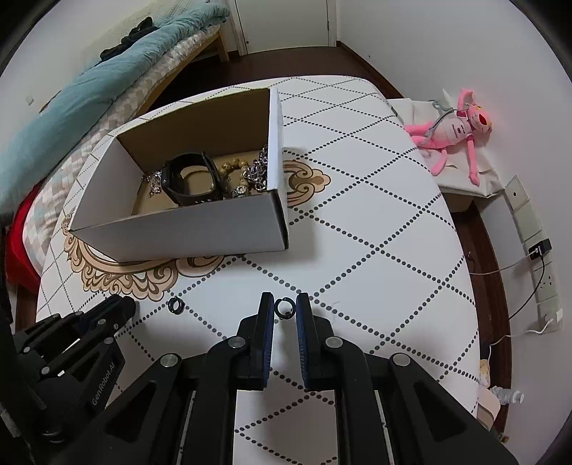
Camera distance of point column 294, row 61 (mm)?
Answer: Approx. 1289 mm
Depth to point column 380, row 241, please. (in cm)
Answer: Approx. 16.0 cm
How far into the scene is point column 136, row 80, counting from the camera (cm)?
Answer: Approx. 45.3 cm
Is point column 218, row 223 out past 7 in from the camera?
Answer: No
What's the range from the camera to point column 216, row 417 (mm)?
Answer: Approx. 42 mm
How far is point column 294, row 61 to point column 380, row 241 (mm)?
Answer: Approx. 1813 mm
